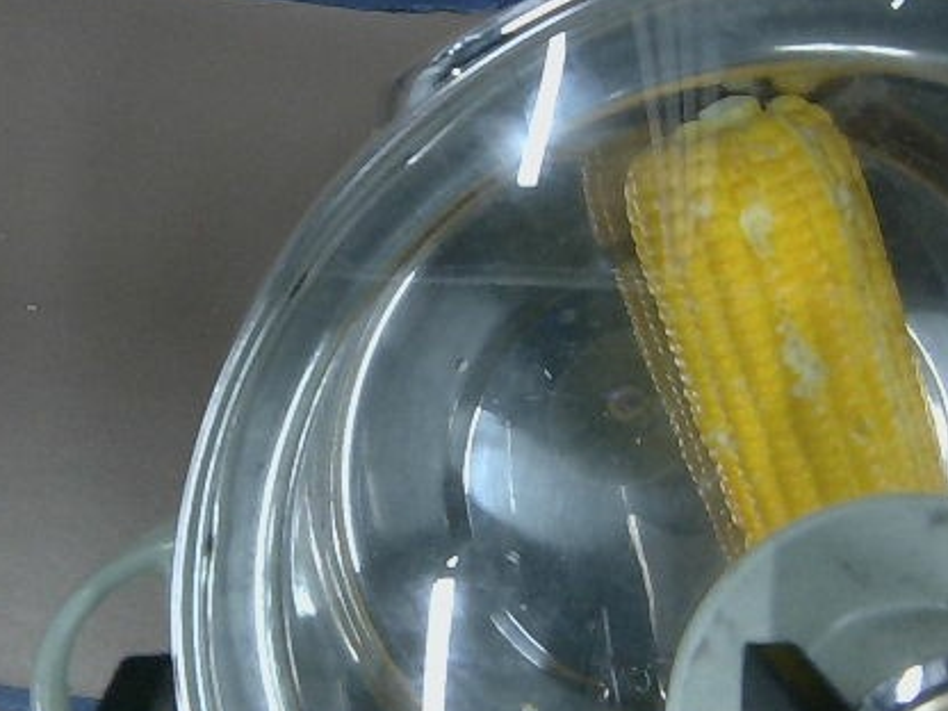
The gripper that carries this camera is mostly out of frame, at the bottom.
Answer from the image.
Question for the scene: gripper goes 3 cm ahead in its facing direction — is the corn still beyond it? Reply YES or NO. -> YES
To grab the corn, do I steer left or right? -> Right
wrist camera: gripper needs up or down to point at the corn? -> Up
